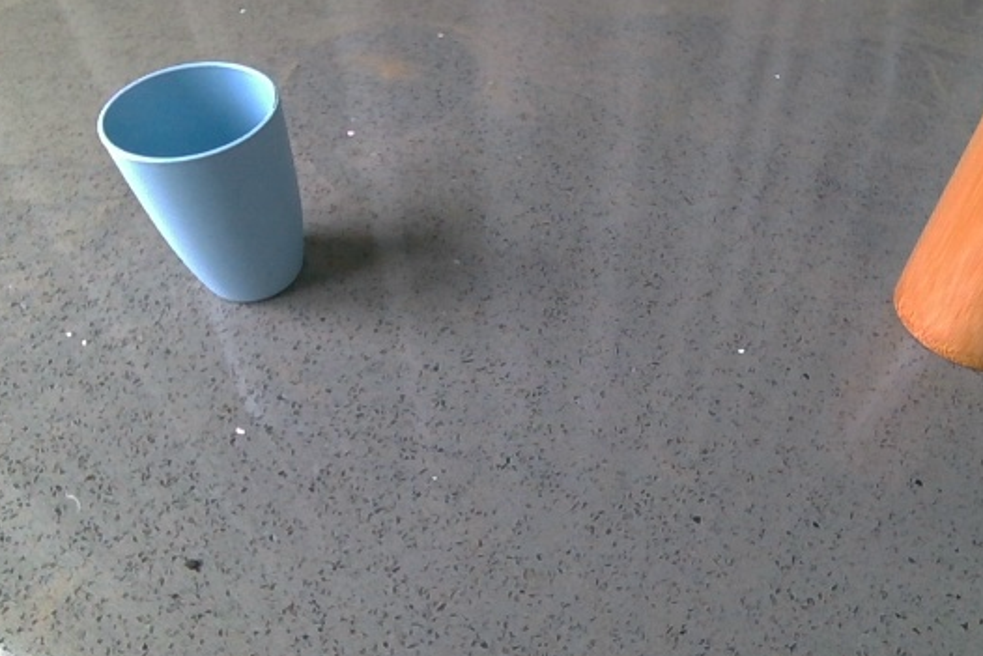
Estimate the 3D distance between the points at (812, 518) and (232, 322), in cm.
30.6
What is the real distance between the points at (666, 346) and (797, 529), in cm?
11.2
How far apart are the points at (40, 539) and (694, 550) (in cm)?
28.2
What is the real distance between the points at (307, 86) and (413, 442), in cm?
31.6
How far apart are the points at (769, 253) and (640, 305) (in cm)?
9.1
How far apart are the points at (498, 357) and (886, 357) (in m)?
0.207
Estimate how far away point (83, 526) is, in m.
0.318
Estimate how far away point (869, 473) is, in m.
0.339
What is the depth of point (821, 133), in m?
0.506
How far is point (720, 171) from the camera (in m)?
0.485
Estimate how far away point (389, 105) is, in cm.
52.2
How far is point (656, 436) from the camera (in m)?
0.349
